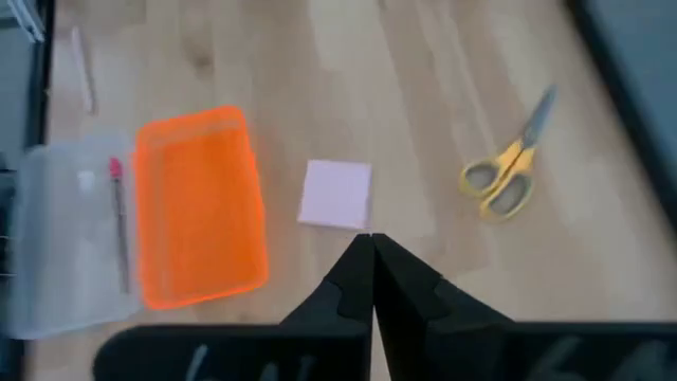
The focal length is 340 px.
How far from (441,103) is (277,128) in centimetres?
20.8

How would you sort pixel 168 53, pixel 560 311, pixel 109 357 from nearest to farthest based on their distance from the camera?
pixel 109 357, pixel 560 311, pixel 168 53

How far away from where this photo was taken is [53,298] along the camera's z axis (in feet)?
1.280

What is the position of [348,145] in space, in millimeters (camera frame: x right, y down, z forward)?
(14, -56, 420)

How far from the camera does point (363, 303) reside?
0.207ft

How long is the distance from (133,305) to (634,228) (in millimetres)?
563

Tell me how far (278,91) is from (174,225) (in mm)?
211

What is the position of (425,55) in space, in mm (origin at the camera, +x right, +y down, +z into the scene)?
(116, -178, 447)

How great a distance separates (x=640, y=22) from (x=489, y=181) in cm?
29.8

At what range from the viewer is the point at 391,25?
46.3 cm

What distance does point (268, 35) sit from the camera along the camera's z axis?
0.471 metres

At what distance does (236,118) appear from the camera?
434 mm

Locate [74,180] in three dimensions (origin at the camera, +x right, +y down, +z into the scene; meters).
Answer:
(-0.331, -0.014, 0.427)

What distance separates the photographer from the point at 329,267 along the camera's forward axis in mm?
382

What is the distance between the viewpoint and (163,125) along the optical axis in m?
0.415

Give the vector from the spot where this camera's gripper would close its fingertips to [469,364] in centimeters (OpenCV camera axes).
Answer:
(0.6, 0.3, -6.7)

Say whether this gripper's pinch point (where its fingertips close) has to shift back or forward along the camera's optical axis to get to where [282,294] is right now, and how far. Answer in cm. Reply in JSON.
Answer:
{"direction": "forward", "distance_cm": 26.8}

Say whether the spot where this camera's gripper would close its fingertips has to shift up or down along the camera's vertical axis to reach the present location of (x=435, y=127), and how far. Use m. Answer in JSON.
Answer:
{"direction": "up", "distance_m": 0.097}

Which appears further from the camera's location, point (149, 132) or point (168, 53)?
point (168, 53)

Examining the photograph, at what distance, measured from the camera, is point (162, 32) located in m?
0.485

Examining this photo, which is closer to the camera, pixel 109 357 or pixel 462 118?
pixel 109 357

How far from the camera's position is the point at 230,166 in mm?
418

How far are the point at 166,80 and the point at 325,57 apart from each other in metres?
0.218

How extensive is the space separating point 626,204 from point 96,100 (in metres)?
0.672

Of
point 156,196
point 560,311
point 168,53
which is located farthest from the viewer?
point 168,53

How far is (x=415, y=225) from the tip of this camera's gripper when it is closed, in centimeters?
29.1

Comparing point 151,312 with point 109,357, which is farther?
point 151,312
